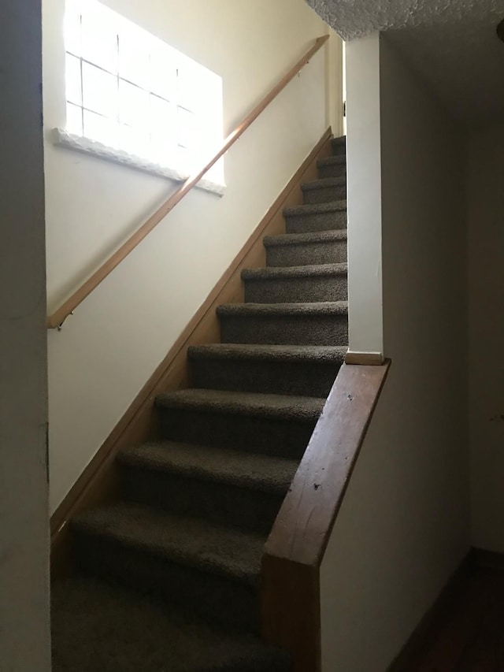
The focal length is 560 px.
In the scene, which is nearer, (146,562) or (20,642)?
(20,642)

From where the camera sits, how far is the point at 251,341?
8.25 ft

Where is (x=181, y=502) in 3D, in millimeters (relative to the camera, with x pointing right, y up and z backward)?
(-239, -563, -1881)

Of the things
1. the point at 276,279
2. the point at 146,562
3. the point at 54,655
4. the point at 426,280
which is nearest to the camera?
the point at 54,655

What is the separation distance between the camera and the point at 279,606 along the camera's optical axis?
51.8 inches

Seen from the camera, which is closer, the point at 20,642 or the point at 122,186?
the point at 20,642

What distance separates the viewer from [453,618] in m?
2.14

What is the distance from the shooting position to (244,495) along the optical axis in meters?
1.73

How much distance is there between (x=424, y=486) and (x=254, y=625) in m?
0.85

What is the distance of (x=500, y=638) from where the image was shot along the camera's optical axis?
2.01 meters

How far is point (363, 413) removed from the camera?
153 cm

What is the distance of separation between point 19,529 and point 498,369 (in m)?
2.39

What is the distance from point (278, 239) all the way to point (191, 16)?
110 cm

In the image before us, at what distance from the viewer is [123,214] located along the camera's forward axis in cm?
212

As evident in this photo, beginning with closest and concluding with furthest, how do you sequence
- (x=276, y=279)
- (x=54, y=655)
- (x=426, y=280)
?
1. (x=54, y=655)
2. (x=426, y=280)
3. (x=276, y=279)

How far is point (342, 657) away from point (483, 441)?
1.49m

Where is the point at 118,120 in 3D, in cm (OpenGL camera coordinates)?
(-53, 86, -222)

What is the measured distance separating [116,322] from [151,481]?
23.6 inches

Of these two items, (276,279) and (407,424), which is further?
(276,279)

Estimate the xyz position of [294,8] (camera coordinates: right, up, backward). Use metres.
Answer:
(0.26, 2.01, -3.41)

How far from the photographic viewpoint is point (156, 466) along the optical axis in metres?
1.91

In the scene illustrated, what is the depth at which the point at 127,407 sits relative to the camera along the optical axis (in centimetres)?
214

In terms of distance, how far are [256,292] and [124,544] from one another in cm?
141
